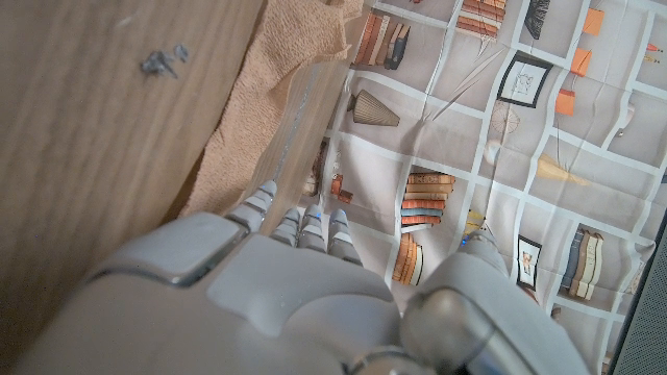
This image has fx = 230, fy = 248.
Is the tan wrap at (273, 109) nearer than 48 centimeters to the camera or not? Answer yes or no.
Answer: yes
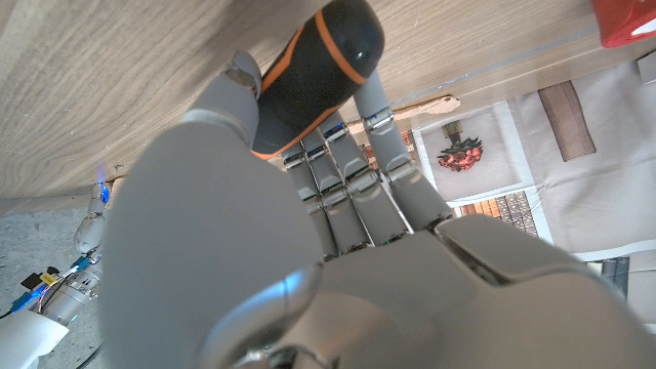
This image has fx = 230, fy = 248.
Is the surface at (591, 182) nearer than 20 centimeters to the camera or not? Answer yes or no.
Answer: no
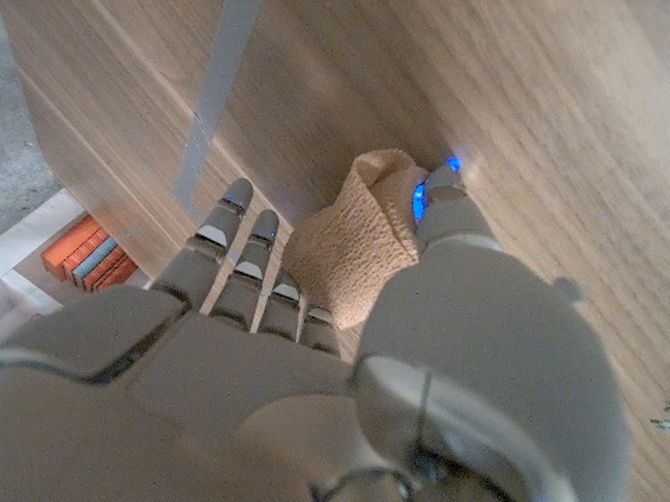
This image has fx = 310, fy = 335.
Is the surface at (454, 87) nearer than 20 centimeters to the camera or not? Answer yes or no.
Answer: yes
